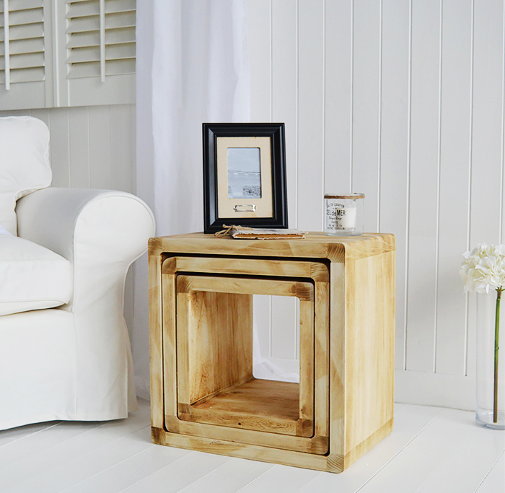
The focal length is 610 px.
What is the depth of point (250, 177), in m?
1.50
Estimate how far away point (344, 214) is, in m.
1.37
